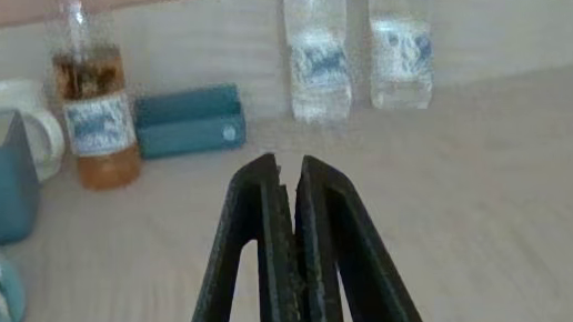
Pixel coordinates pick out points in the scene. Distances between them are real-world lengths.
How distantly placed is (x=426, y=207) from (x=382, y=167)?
93 mm

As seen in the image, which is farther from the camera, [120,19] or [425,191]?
[120,19]

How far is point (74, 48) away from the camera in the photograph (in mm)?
638

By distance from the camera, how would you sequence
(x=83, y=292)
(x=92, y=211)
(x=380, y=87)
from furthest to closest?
(x=380, y=87) → (x=92, y=211) → (x=83, y=292)

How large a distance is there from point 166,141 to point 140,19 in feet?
0.441

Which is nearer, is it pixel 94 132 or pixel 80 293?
pixel 80 293

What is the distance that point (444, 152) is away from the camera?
67.9 cm

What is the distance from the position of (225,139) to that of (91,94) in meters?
0.149

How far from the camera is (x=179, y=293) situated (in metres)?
0.500

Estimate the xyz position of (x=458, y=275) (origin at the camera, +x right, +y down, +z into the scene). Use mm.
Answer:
(112, 76, 485)

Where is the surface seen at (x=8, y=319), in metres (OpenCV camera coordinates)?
(-0.181, 0.103, 0.452)

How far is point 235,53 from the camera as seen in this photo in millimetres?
791

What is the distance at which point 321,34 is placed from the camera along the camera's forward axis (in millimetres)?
747

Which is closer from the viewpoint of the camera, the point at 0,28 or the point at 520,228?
the point at 520,228

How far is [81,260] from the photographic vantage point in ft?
1.832

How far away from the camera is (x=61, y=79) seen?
2.106 feet

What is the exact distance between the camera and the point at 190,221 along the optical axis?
0.603 m

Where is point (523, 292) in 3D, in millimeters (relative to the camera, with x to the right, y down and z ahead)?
(148, 83, 463)

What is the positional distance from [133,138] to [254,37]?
18.6 cm

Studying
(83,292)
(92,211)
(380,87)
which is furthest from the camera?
(380,87)

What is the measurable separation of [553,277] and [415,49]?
343mm

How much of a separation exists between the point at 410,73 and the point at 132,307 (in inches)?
16.25

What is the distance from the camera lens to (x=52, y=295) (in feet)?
1.678
